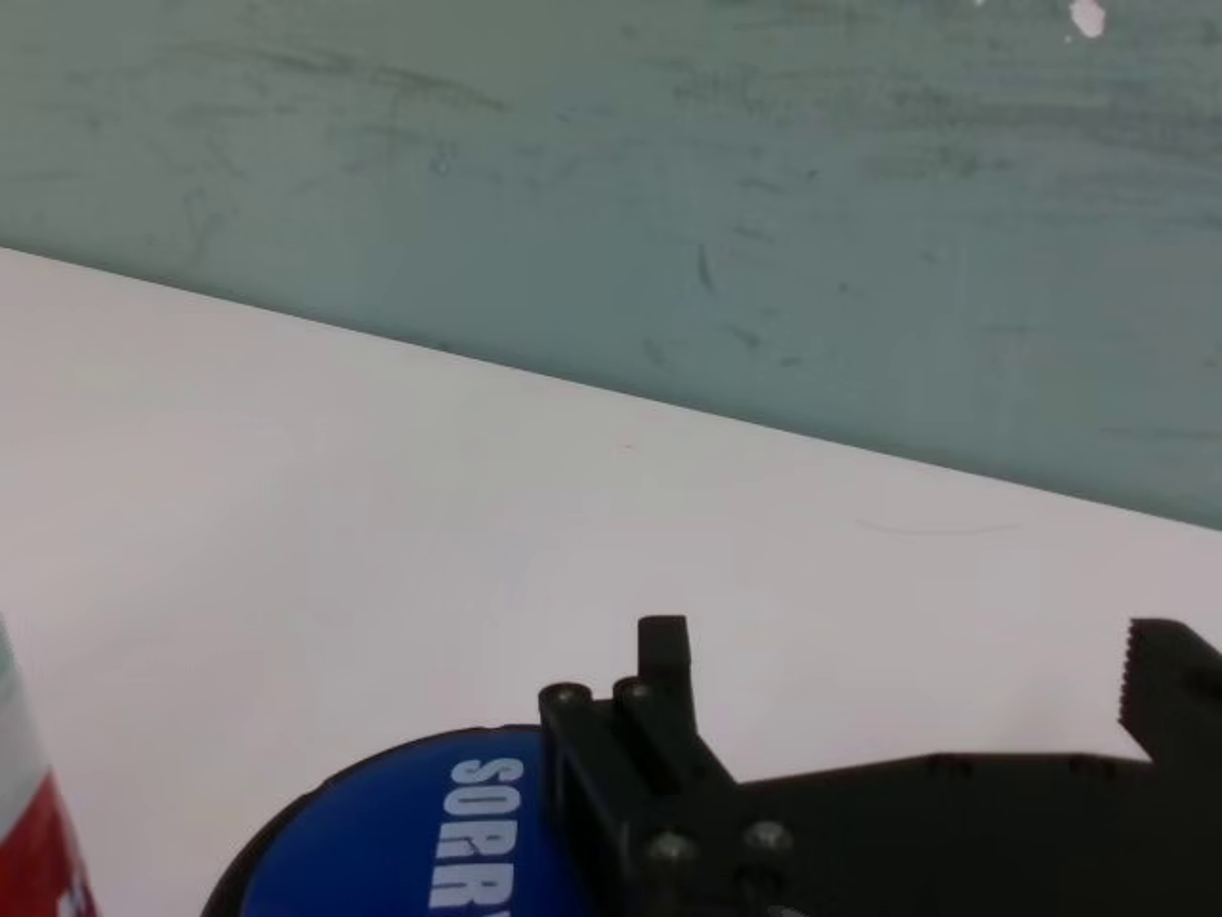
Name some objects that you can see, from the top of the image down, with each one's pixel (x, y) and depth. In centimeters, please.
- blue round container: [449, 824]; 15.9 cm
- red and white bottle: [42, 874]; 9.9 cm

